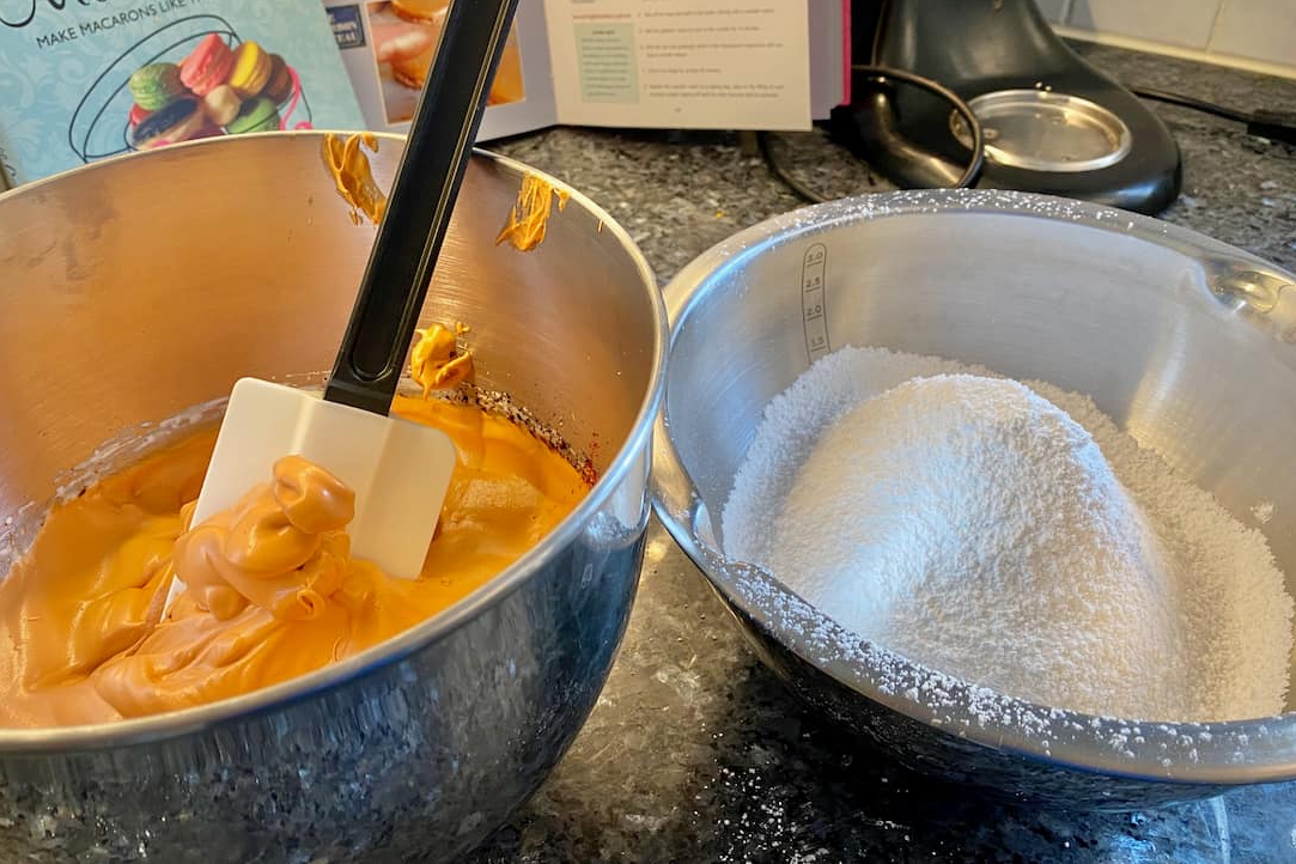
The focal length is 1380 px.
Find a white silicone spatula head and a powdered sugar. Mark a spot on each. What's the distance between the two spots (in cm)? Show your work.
White silicone spatula head: pixel (345, 452), depth ≈ 36.2 cm
Powdered sugar: pixel (1008, 542), depth ≈ 37.1 cm
Gap in the image plane ≈ 17.8 cm
Depth gap = 37.1 - 36.2 = 0.9 cm
Distance = √(gap in the image plane² + depth gap²) = √(17.8² + 0.9²) = 17.8 cm
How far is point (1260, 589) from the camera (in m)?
0.378
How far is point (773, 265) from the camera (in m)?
0.442
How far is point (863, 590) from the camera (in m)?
0.361
